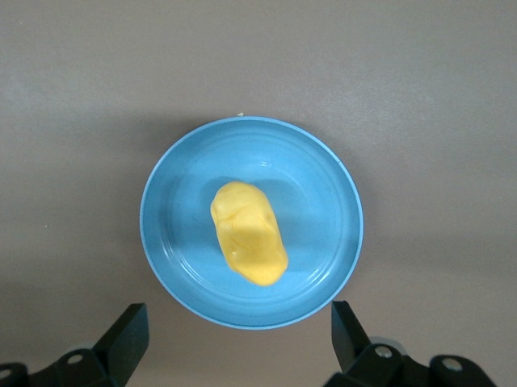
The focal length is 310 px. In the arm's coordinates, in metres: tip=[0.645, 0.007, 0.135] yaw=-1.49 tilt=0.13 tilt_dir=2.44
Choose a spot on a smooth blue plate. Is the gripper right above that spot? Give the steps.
Smooth blue plate: pixel (268, 153)
Going straight down, the gripper lands at: (254, 249)
Gap right in the picture ~ 0.008 m
Gap up in the picture ~ 0.072 m
Picture right, in the arm's axes = (cos(yaw), sin(yaw)) = (cos(-1.49), sin(-1.49)) = (0.081, -0.997)
Picture up, in the arm's axes = (-sin(yaw), cos(yaw)) = (0.997, 0.081)
Move = gap right * picture right + gap up * picture up = 0.008 * (0.081, -0.997) + 0.072 * (0.997, 0.081) = (0.072, -0.002) m
New position = tip + move = (0.645, 0.007) + (0.072, -0.002) = (0.717, 0.005) m
Length of the move = sqrt(0.072**2 + (-0.002)**2) = 0.072 m
Lined up (within 0.02 m)? 0.072 >= 0.02, so no
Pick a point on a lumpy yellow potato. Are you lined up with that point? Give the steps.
Lumpy yellow potato: pixel (243, 215)
Going straight down, the gripper lands at: (254, 249)
Gap right in the picture ~ -0.009 m
Gap up in the picture ~ 0.027 m
Picture right, in the arm's axes = (cos(yaw), sin(yaw)) = (cos(-1.49), sin(-1.49)) = (0.081, -0.997)
Picture up, in the arm's axes = (-sin(yaw), cos(yaw)) = (0.997, 0.081)
Move = gap right * picture right + gap up * picture up = -0.009 * (0.081, -0.997) + 0.027 * (0.997, 0.081) = (0.026, 0.011) m
New position = tip + move = (0.645, 0.007) + (0.026, 0.011) = (0.671, 0.018) m
Length of the move = sqrt(0.026**2 + 0.011**2) = 0.028 m
Lined up (within 0.02 m)? 0.028 >= 0.02, so no
